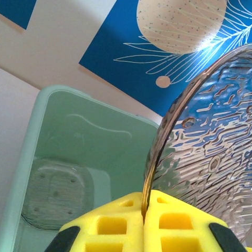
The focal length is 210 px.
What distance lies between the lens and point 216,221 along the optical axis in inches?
2.48

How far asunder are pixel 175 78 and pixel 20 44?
1.201 ft

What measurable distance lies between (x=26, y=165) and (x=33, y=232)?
202 mm

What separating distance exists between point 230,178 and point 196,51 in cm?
35.7

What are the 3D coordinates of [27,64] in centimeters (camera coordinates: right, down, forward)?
(-23.6, -14.7, 51.1)

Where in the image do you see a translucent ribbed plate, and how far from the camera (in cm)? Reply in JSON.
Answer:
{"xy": [230, 136], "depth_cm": 14.2}

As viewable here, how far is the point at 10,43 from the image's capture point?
478 millimetres

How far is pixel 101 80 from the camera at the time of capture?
0.518 metres

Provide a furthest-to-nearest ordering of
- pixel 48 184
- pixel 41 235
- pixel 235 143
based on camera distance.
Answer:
pixel 48 184, pixel 41 235, pixel 235 143

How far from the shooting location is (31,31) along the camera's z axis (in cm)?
45.4

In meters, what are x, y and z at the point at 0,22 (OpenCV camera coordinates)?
(-0.262, -0.217, 0.449)

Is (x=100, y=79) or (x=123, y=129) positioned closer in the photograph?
(x=123, y=129)

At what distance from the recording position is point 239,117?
139mm

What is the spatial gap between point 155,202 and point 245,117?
104 mm

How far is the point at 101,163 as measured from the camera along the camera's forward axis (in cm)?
49.8

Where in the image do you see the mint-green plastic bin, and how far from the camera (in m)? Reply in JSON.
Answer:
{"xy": [73, 142], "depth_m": 0.426}

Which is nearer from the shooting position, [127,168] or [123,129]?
[123,129]

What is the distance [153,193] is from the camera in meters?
0.087

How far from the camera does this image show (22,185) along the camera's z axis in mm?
213
